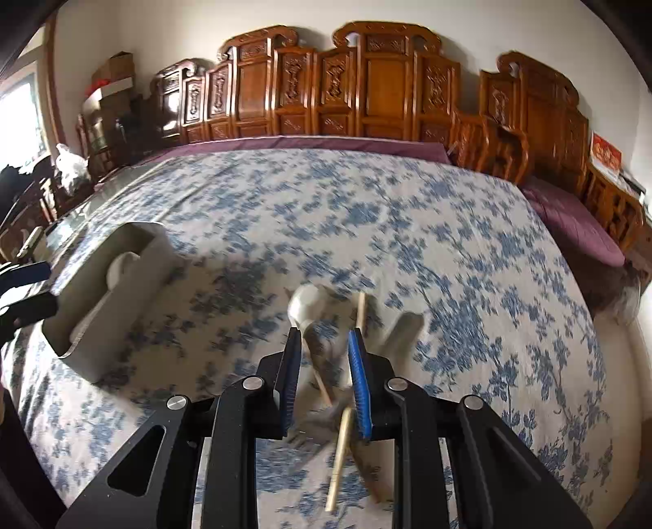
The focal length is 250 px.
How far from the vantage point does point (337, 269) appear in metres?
0.266

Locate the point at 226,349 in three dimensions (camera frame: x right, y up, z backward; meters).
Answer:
(-0.085, -0.066, -0.201)

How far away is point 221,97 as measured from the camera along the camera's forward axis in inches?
43.34

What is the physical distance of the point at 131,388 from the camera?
0.164 meters

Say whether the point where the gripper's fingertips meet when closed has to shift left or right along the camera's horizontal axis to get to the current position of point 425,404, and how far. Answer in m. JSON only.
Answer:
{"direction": "right", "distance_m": 0.030}

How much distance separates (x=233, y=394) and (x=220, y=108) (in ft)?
5.194

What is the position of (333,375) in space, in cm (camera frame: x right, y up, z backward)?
(0.7, -7.8, -18.4)

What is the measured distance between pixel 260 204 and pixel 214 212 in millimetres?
76

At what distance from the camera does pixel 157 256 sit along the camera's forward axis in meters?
0.241

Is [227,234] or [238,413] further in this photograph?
[227,234]

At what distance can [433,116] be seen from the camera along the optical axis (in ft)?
2.927

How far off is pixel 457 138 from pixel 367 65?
541 mm

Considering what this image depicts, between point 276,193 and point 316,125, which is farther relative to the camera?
point 316,125

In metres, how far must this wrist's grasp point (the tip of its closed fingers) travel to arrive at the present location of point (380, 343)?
0.088

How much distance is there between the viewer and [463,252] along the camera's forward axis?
0.280 m

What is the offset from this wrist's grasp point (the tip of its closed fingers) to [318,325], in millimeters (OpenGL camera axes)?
(-7, -8, -89)

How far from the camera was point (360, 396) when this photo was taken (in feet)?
0.263

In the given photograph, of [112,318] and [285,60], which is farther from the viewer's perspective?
[285,60]

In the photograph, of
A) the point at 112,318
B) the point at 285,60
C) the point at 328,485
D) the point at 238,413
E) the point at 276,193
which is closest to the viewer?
the point at 238,413

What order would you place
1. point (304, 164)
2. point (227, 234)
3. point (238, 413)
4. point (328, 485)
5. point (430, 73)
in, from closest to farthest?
point (238, 413) < point (328, 485) < point (227, 234) < point (304, 164) < point (430, 73)

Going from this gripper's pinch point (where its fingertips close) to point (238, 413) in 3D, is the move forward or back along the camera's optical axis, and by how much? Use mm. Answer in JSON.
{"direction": "back", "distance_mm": 67}

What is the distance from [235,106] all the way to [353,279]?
1391 mm

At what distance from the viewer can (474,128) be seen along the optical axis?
0.580m

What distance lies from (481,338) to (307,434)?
0.568ft

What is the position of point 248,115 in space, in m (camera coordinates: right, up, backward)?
(-0.415, 0.871, -1.129)

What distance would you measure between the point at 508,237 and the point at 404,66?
3.366ft

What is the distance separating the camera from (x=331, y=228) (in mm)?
319
